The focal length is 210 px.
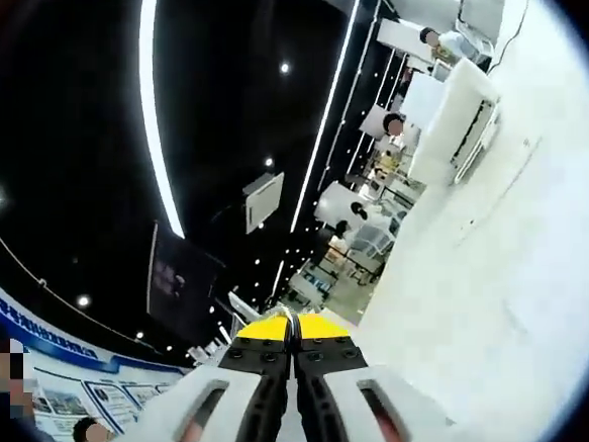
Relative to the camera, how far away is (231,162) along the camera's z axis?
2.887 m

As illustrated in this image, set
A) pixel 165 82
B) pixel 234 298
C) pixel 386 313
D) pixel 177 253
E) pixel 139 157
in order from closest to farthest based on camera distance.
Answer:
1. pixel 386 313
2. pixel 177 253
3. pixel 165 82
4. pixel 139 157
5. pixel 234 298

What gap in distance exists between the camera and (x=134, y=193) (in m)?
1.815

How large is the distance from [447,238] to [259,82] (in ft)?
9.546

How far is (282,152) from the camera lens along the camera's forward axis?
146.77 inches

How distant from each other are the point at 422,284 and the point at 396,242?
1.802 feet

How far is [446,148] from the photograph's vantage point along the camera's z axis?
19.11 inches

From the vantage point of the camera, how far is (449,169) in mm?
517

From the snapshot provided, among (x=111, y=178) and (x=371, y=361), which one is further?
(x=111, y=178)

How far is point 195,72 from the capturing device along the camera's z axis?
1.662 metres

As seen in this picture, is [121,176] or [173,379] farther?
[173,379]

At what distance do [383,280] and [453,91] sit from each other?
26.95 inches

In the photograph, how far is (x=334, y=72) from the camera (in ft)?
10.418

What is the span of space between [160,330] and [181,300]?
3.600 m

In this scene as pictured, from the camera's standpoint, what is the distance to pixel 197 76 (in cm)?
171.2

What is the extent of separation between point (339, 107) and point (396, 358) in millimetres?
5204

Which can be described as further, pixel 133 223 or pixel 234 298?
pixel 234 298

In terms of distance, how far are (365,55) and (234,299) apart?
615.9 centimetres

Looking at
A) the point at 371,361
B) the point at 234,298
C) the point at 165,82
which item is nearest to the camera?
the point at 371,361

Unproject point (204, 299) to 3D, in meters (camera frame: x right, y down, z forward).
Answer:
(-0.366, 0.323, 0.773)

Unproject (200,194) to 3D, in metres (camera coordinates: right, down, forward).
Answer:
(-1.290, -0.360, 2.712)

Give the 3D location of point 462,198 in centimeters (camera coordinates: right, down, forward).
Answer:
(41.8, -5.4, 40.7)

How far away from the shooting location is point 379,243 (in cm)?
300.2
